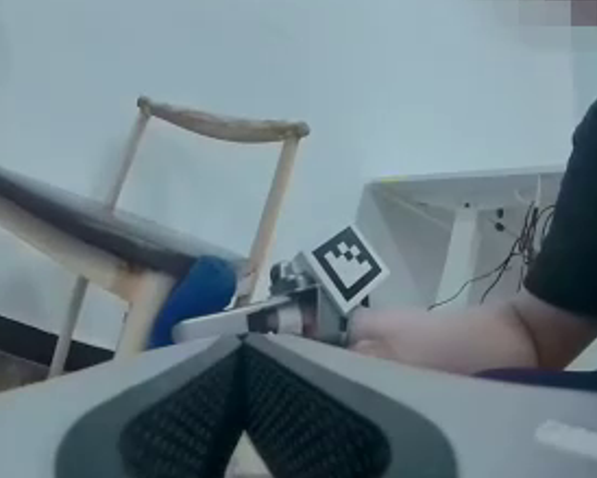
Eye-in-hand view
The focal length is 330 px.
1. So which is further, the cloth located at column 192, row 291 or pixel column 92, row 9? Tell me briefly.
Pixel column 92, row 9.
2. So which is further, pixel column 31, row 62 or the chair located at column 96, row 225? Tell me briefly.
Pixel column 31, row 62.
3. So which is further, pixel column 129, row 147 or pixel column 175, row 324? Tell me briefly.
Pixel column 129, row 147.
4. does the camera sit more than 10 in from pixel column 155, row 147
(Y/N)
Y
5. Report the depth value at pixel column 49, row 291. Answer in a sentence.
It's about 24.3 in away.
